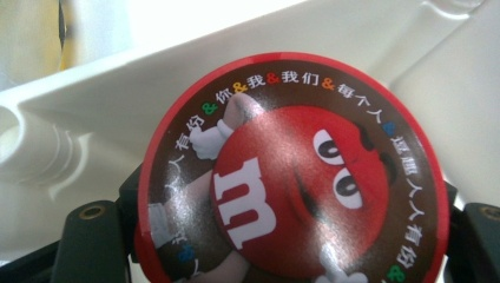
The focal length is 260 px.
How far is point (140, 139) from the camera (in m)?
0.105
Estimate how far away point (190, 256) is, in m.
0.044
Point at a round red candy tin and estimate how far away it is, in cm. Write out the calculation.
Pixel: (293, 191)
Endpoints: (143, 167), (438, 167)
Size in pixels = 438 - 143 = 295 px
Real size ≈ 5.6 cm
Distance = focal length * real size / size in pixels = 260 * 5.6 / 295 = 4.9 cm
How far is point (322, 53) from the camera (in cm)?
11.0
